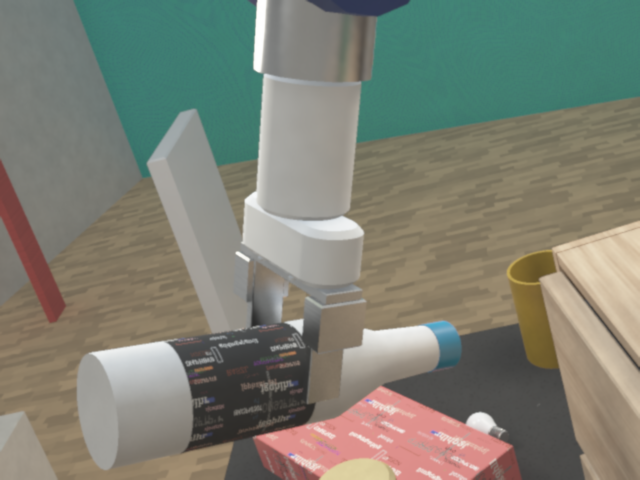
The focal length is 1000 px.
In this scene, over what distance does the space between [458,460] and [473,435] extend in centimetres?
3.5

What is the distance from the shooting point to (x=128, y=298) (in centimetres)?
370.1

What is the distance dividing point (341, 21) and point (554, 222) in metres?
2.86

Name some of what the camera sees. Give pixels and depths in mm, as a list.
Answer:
- bottle [233, 386]: 524 mm

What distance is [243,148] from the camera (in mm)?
4749

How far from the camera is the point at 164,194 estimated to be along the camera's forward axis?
88.70 inches

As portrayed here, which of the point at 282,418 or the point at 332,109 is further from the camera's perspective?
the point at 282,418

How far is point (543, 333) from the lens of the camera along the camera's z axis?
1008mm

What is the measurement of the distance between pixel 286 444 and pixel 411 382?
0.581 ft

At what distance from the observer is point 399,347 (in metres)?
0.60

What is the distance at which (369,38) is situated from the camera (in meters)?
0.51

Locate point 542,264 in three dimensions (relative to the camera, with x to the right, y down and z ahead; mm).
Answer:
(232, 26, 1047)

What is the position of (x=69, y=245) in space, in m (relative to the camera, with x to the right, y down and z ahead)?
(-1.105, 0.024, 4.426)

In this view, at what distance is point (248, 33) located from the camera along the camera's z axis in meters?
4.46

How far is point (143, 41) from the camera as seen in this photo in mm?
4648

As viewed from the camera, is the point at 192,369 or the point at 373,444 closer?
the point at 192,369

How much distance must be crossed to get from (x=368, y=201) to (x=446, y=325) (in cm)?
325.4

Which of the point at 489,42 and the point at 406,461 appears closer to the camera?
the point at 406,461
